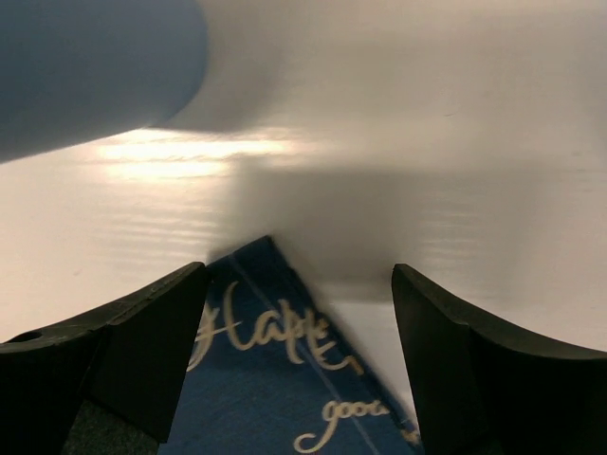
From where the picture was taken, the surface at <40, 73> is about 61 millimetres away.
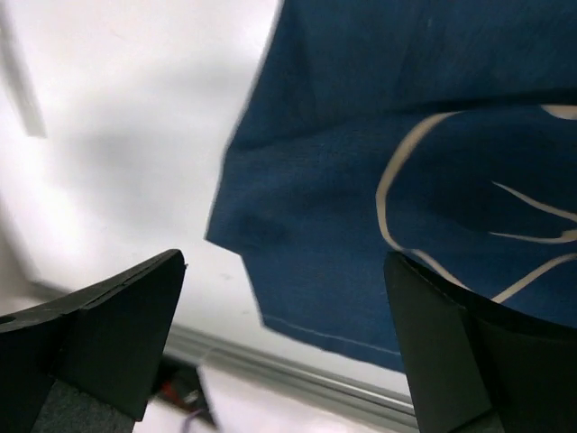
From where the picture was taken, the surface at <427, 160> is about 195 millimetres away.
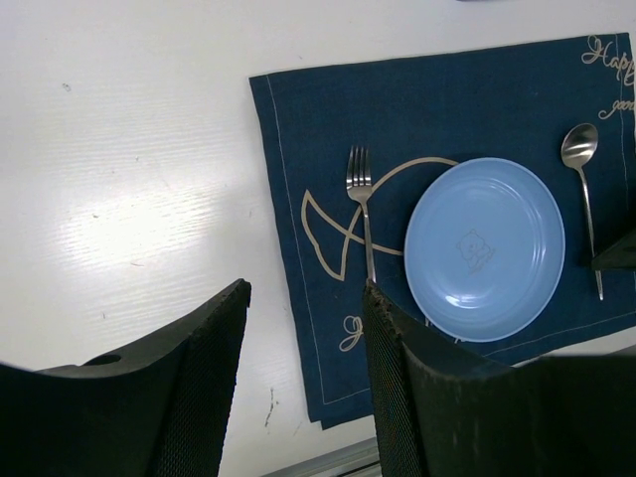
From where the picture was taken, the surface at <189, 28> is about 358 millimetres away.
